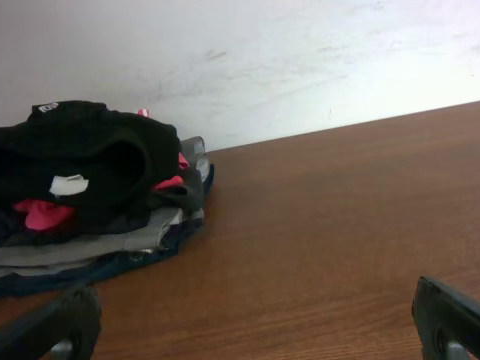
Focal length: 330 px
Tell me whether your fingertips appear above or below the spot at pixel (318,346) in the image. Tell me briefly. In the image, the fingertips are above the spot at pixel (318,346).
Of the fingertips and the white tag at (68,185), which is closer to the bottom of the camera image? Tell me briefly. The fingertips are nearer the bottom of the camera image than the white tag at (68,185).
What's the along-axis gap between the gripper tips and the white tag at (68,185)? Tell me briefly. About 199 millimeters.
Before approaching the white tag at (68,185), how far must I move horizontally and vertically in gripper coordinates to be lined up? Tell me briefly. Go 179 millimeters left and 65 millimeters down.
